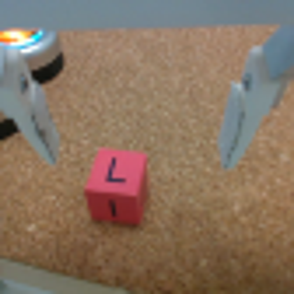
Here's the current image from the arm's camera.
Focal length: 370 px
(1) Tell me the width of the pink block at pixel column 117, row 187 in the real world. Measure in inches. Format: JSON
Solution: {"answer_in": 1.4}
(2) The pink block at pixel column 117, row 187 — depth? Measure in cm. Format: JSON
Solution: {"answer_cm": 22.5}
